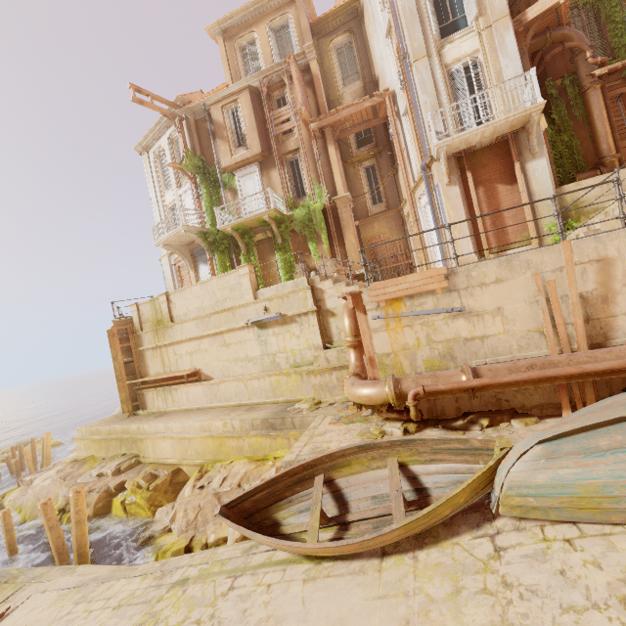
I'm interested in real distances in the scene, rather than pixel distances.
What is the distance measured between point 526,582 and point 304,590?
3044mm

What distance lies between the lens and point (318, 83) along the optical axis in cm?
1717

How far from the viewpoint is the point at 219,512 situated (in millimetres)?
6168

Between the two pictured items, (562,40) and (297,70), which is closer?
(562,40)

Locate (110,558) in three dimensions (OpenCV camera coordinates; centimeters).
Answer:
(-694, 841, 1070)

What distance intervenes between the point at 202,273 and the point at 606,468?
20722mm

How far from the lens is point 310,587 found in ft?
15.7

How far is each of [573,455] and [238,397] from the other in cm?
1145

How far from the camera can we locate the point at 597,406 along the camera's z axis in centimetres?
457

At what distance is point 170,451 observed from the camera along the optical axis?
12.6 meters

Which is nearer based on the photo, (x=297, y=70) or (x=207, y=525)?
(x=207, y=525)

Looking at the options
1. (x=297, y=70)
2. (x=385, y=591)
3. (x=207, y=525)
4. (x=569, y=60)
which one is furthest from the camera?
(x=297, y=70)

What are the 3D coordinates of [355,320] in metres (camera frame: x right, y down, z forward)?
(1.22, 0.21, 8.96)

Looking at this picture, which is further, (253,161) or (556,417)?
(253,161)

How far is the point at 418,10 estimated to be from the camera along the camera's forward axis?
1212 centimetres

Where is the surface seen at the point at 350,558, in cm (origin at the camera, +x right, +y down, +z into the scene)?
(61, 397, 507)

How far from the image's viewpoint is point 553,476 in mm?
4043

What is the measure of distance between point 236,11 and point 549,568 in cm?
2599

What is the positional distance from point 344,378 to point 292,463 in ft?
7.90

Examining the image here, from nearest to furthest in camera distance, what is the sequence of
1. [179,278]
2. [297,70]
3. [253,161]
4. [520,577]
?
[520,577] → [297,70] → [253,161] → [179,278]

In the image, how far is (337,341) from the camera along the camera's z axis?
1143cm

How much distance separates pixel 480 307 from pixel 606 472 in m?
3.51

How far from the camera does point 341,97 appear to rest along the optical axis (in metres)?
18.8
